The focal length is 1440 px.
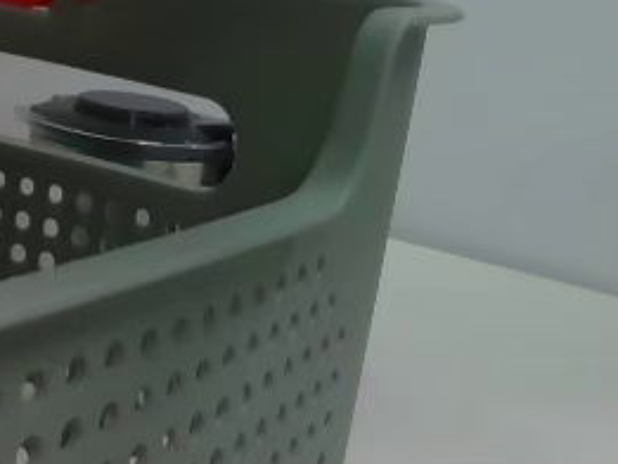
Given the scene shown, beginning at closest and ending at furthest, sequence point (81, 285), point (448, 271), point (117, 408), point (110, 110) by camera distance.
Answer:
1. point (81, 285)
2. point (117, 408)
3. point (110, 110)
4. point (448, 271)

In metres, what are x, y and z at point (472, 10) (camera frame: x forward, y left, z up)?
(0.920, -0.105, 0.142)

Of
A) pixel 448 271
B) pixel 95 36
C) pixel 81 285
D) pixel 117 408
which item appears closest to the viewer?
pixel 81 285

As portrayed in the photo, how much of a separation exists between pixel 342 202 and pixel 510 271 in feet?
2.093

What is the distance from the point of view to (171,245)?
0.744 feet

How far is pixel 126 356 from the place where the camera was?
0.228m

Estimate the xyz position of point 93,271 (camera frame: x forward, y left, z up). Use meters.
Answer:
(0.205, 0.031, -0.006)

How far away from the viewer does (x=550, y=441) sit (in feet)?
2.043

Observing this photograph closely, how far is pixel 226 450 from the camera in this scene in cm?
27.1

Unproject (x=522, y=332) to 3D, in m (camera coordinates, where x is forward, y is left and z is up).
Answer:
(0.777, -0.115, -0.054)

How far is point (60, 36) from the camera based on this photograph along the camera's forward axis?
41.2 centimetres

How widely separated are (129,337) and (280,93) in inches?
6.30

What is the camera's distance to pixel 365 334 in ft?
1.115

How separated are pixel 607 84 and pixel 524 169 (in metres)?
0.076

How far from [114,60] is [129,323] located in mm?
191

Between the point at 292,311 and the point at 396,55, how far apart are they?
0.182ft

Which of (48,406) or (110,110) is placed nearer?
(48,406)

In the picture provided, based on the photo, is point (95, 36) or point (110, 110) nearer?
point (95, 36)

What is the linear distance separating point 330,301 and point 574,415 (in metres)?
0.373

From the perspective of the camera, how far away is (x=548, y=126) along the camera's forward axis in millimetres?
909

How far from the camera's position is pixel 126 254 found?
0.711 ft

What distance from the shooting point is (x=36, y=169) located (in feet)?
1.392
